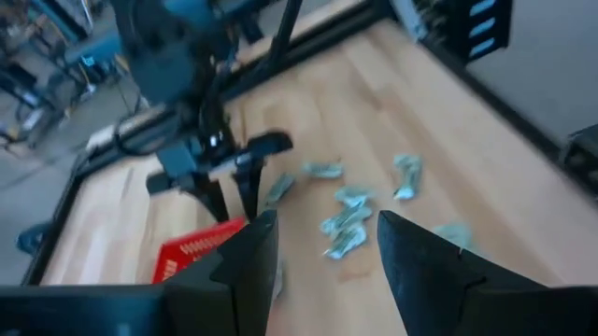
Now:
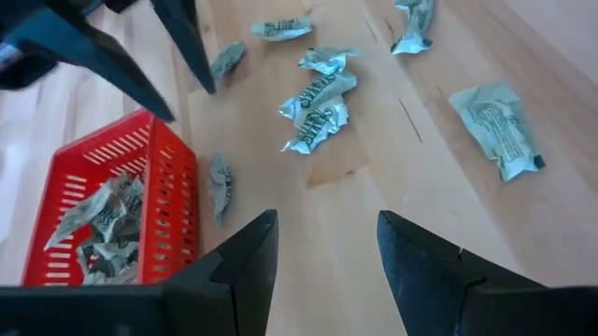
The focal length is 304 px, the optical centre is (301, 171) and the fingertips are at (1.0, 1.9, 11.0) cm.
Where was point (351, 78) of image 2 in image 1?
[368, 210]
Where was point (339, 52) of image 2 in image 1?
[361, 193]
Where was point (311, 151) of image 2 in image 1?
[341, 257]
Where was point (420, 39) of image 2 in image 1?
[411, 190]
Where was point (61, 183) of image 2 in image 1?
[162, 265]
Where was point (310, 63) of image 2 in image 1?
[341, 197]
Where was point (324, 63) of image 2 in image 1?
[351, 199]
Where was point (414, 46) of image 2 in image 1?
[408, 194]
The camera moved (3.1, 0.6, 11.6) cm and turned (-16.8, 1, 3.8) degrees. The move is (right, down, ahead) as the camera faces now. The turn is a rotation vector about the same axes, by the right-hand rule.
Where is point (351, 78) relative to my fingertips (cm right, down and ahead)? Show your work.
Match in image 1: (368, 210)
Lens distortion: small
Without the rotation = (368, 210) rotated by (16.8, -1, -3.8) degrees = (362, 116)
Disparity in y = 116 - 78 = 38 px
Pixels from centre = 116 - 171 = -55 px
Depth = (focal length * move down - pixels from centre * move ahead) / disparity = (304 * 0.6 - (-55) * 11.6) / 38 = (182.4 - (-638)) / 38 = 820.4 / 38 = 21.6 cm
Right of the camera = (x - centre x) * depth / focal length = (351 - 301) * 21.6 / 304 = 3.6 cm
Down from the camera = (y - centre y) * depth / focal length = (78 - 171) * 21.6 / 304 = -6.6 cm
Offset = (right, down, depth) - fingertips = (3.6, -6.6, 21.6) - (1.0, 1.9, 11.0) = (2.6, -8.5, 10.6) cm
If I closed now, would that point be between the fingertips? no
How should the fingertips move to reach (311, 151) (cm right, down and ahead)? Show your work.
Match in image 1: (341, 257)
Lens distortion: small
Without the rotation = (341, 257) rotated by (16.8, -1, -3.8) degrees = (337, 163)
Disparity in x = 337 - 311 = 26 px
Pixels from centre = 337 - 301 = 36 px
Depth = (focal length * move right - pixels from centre * move ahead) / disparity = (304 * 3.1 - 36 * 11.6) / 26 = (942.4 - 417.6) / 26 = 524.8 / 26 = 20.2 cm
Right of the camera = (x - centre x) * depth / focal length = (311 - 301) * 20.2 / 304 = 0.7 cm
Down from the camera = (y - centre y) * depth / focal length = (151 - 171) * 20.2 / 304 = -1.3 cm
Offset = (right, down, depth) - fingertips = (0.7, -1.3, 20.2) - (1.0, 1.9, 11.0) = (-0.3, -3.2, 9.2) cm
If I closed now, would that point be between the fingertips? no
